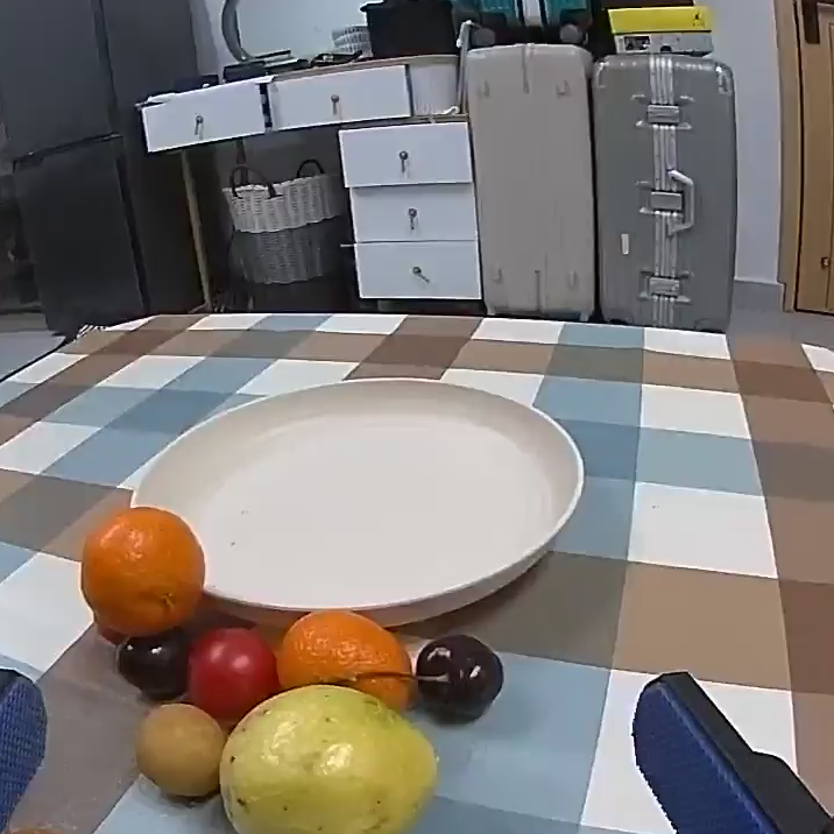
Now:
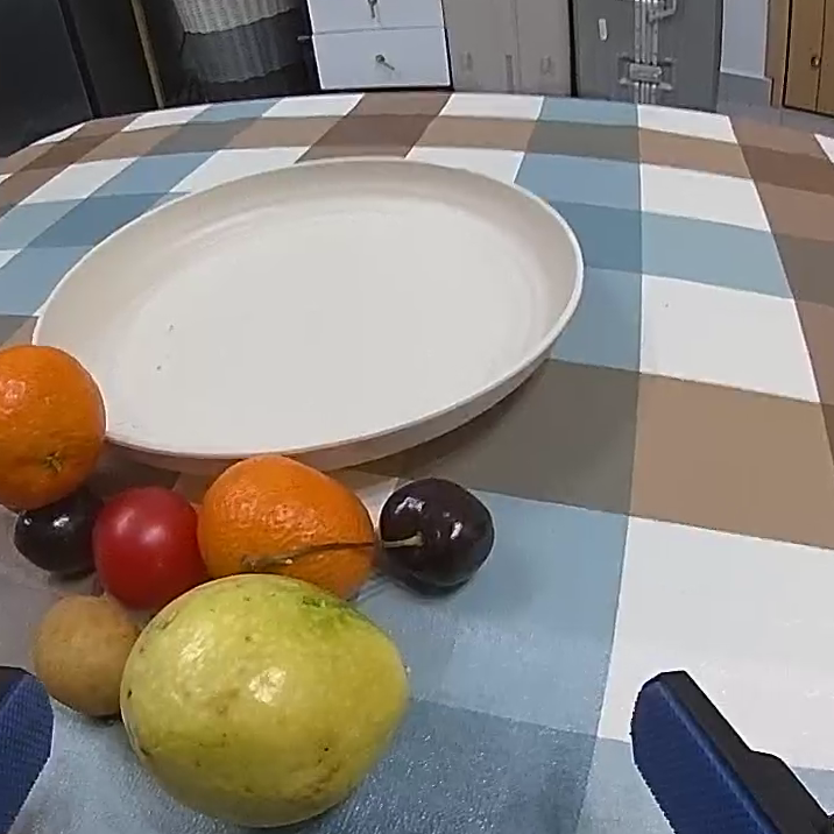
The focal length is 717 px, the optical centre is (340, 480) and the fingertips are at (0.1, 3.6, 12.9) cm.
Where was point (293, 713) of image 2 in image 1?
[358, 772]
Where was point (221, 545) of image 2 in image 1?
[298, 670]
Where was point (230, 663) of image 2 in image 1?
[314, 735]
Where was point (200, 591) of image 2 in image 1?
[287, 693]
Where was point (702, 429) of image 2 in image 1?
[680, 601]
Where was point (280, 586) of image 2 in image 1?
[348, 691]
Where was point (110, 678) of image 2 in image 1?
[203, 761]
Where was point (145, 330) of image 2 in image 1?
[219, 511]
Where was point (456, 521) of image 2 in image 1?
[475, 664]
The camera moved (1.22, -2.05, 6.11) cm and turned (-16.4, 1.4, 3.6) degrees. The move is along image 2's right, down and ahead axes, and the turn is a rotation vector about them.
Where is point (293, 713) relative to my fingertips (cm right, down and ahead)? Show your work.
Match in image 1: (358, 772)
Lens distortion: too large to triangulate
Estimated depth ≈ 13.0 cm
Right of the camera ≈ -0.9 cm
Down from the camera ≈ 4.4 cm
Offset = (right, down, depth) - fingertips = (-0.9, 4.4, 13.0) - (0.1, 3.6, 12.9) = (-1.0, 0.8, 0.1) cm
Between the fingers? yes
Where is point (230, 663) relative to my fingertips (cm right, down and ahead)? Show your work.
Match in image 1: (314, 735)
Lens distortion: small
With the camera's turn undone = (314, 735) rotated by (16.4, -1.4, -3.6) degrees = (307, 522)
Disparity in y = 522 - 663 = -141 px
Pixels from centre = 522 - 480 = 42 px
Depth = (focal length × move down - pixels from centre × move ahead) / disparity = (717 × (-2.05) - 42 × 6.11) / (-141) = (-1469.85 - 256.62) / (-141) = -1726.47 / (-141) = 12.2 cm
Right of the camera = (x - centre x) × depth / focal length = (230 - 340) × 12.2 / 717 = -1.9 cm
Down from the camera = (y - centre y) × depth / focal length = (663 - 480) × 12.2 / 717 = 3.1 cm
Offset = (right, down, depth) - fingertips = (-1.9, 3.1, 12.2) - (0.1, 3.6, 12.9) = (-2.0, -0.5, -0.7) cm
Between the fingers? maybe
